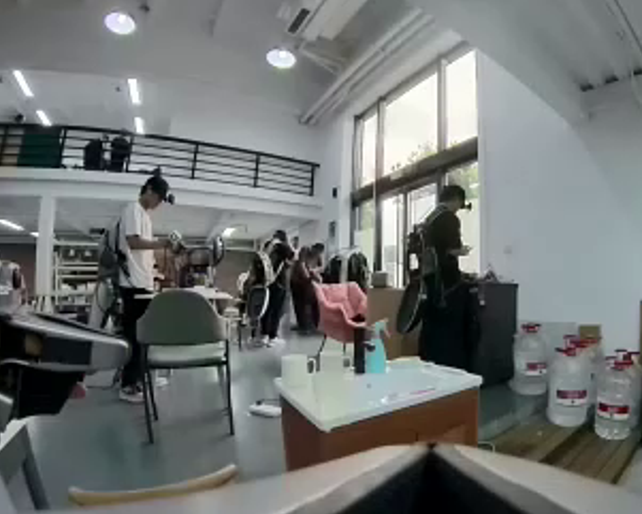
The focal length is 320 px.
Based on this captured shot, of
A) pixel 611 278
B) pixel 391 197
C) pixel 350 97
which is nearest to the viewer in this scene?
pixel 611 278

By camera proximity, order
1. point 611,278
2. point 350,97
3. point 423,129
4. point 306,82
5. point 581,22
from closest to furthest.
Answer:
point 581,22
point 611,278
point 423,129
point 350,97
point 306,82

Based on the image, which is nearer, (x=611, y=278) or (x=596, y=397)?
(x=596, y=397)

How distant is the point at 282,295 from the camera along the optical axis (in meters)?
4.497

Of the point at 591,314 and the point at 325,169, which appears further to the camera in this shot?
the point at 325,169

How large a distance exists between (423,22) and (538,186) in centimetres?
320.6

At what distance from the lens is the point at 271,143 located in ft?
23.758

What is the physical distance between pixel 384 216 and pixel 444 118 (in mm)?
1970

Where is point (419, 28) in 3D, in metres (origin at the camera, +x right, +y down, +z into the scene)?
(1.230, -3.511, 4.265)

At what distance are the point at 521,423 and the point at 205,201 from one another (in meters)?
6.526

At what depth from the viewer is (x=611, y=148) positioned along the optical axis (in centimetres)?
193.1

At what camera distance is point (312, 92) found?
23.994ft

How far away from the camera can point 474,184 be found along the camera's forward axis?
150.28 inches

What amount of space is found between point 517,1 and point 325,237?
18.843ft

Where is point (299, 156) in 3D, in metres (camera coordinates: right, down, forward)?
(-0.543, -2.273, 7.521)

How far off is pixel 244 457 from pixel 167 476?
14.27 inches

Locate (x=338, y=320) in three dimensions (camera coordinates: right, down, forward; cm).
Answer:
(16.3, 67.2, 340.6)

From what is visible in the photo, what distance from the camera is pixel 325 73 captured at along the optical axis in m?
6.945

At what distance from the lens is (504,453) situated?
1.291 metres

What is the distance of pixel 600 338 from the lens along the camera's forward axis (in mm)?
1933

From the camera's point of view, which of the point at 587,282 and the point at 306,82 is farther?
the point at 306,82

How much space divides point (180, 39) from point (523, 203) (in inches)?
280.13

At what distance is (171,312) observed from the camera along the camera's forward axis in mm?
1614
